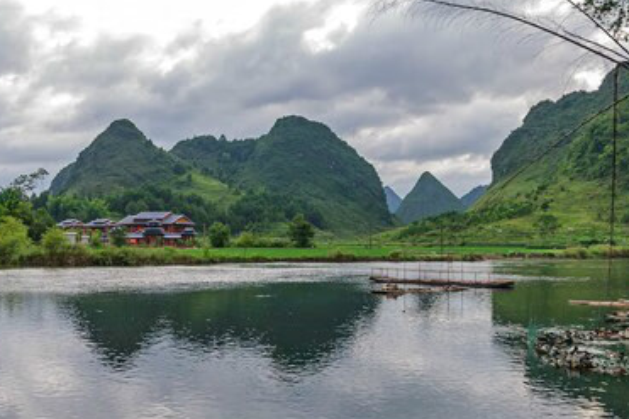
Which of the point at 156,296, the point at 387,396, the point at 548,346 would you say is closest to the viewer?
the point at 387,396

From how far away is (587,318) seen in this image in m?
63.8

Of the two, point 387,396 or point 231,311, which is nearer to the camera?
point 387,396

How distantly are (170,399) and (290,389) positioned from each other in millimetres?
6215

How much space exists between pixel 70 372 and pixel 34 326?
697 inches

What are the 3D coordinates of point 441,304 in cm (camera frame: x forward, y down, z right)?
(7667, 1022, 1335)

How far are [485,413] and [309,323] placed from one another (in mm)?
27657

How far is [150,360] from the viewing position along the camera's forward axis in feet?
133

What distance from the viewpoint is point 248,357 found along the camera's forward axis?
4262 cm

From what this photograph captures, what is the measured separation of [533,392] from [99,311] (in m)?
40.6

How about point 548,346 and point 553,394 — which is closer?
point 553,394

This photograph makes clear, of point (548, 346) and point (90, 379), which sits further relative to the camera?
point (548, 346)

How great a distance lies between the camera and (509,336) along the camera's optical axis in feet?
178

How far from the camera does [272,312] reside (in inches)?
2503

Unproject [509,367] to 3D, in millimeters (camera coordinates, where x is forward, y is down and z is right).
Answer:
(42216, 9222, 11183)

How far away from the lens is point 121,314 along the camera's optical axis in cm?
6032

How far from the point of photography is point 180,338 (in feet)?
160

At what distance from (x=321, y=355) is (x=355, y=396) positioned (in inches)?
408

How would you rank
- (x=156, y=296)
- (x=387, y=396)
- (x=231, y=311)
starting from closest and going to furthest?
(x=387, y=396), (x=231, y=311), (x=156, y=296)

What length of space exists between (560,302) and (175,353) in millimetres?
47804

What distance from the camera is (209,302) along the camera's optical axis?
7051 cm

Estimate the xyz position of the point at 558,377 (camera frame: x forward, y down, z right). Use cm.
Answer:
(3929, 905, 1295)

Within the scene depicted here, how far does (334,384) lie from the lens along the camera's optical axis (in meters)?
36.1
